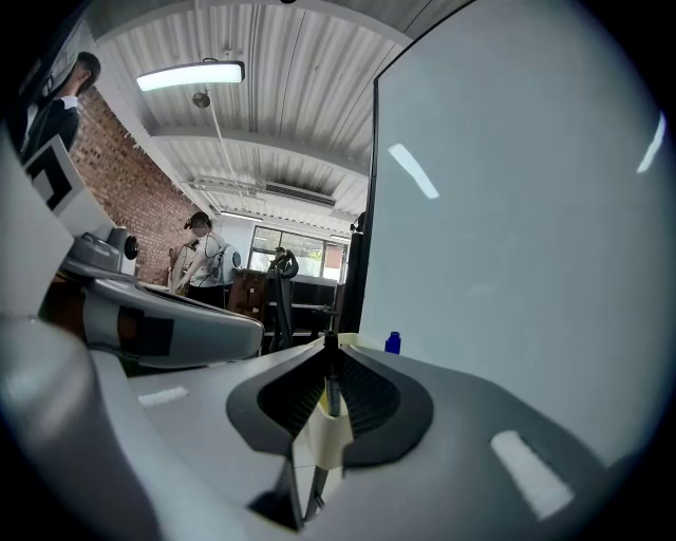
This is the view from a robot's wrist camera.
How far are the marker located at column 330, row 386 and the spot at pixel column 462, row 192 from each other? 21.4 cm
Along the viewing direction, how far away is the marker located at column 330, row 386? 9.8 cm
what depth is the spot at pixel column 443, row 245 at 14.8 cm
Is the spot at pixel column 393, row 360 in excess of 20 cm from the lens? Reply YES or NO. NO
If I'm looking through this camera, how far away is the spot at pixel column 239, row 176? 268.8 cm
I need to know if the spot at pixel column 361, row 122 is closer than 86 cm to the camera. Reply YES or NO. NO
